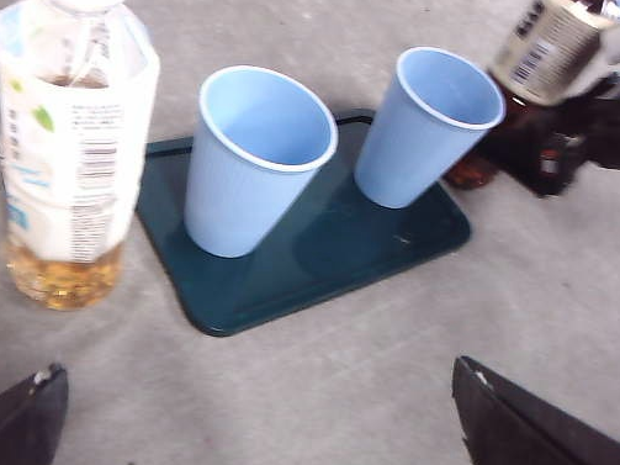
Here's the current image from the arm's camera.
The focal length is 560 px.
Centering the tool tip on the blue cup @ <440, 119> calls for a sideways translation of 5 in right.
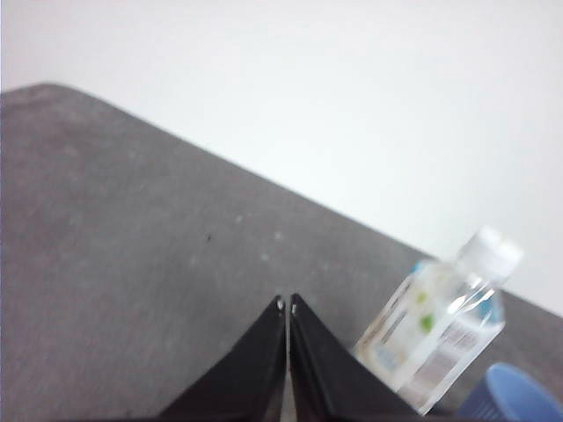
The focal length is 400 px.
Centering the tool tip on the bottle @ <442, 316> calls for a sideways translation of 4 in right.
